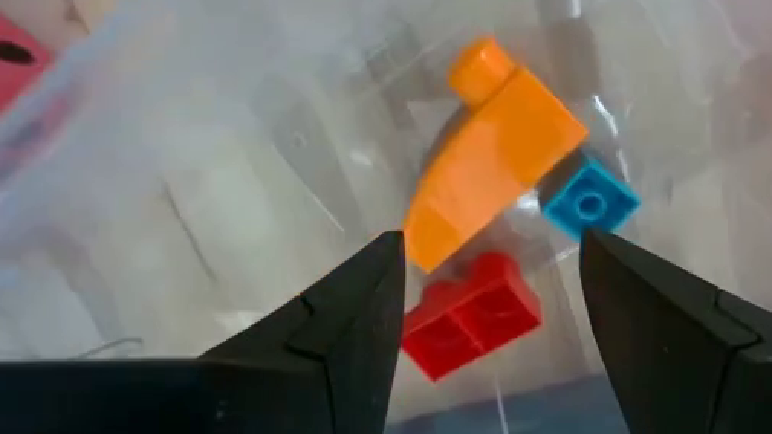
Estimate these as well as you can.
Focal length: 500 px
Query: After rotating the image 360 degrees, does the red brick near (467, 317) appear to the left of the small blue brick near (590, 200)?
Result: yes
Query: If a tool sweeps the red brick near (467, 317) rightward in the camera image, does the red brick near (467, 317) get closer to the small blue brick near (590, 200)?
Result: yes
